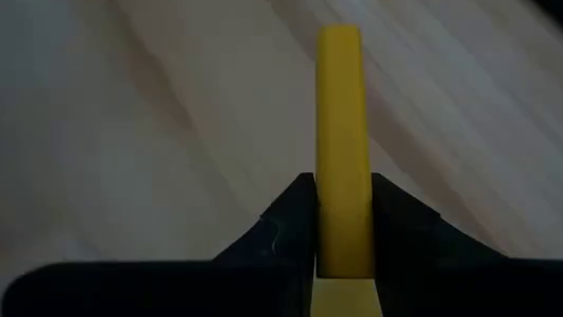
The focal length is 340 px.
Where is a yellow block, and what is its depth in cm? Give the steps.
Position in the image: (343, 174)
Endpoints: (340, 24), (346, 278)
Size in pixels = √((346 − 340)² + (278 − 24)²) = 254 px
True size ≈ 7.1 cm
Distance = focal length × true size / size in pixels = 340 × 7.1 / 254 = 9.5 cm
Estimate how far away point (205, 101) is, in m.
0.26
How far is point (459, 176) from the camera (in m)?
0.27
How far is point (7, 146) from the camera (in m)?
0.22
